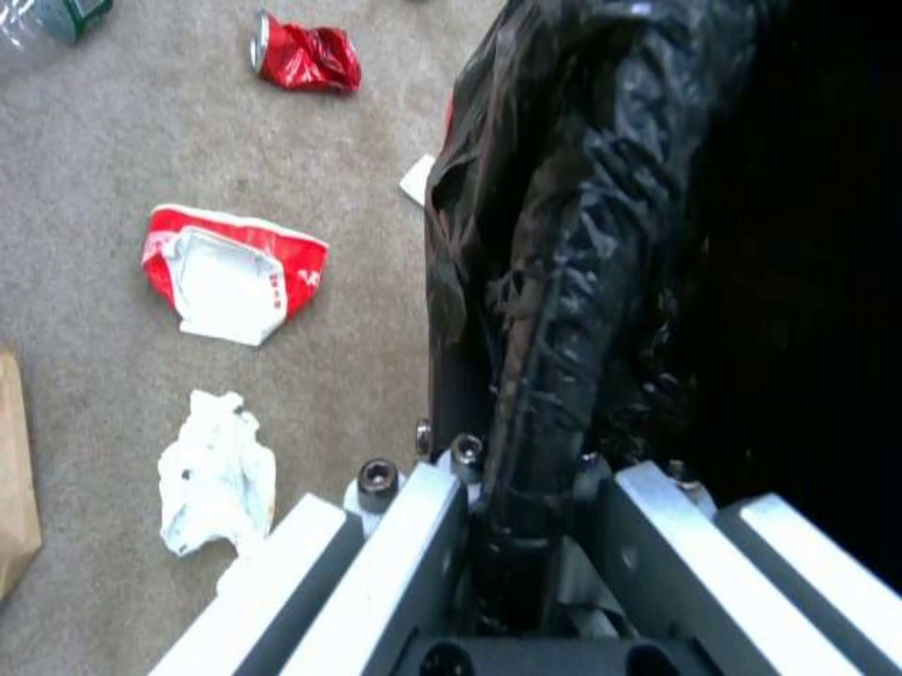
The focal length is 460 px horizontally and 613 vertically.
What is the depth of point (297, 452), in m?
0.41
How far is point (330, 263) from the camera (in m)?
0.49
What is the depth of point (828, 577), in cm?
7.1
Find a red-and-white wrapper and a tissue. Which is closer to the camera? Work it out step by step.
Red-and-white wrapper: pixel (230, 277), depth ~ 41.4 cm
Tissue: pixel (215, 473), depth ~ 37.0 cm
Comparison: 37.0 < 41.4
Closer to the camera: tissue
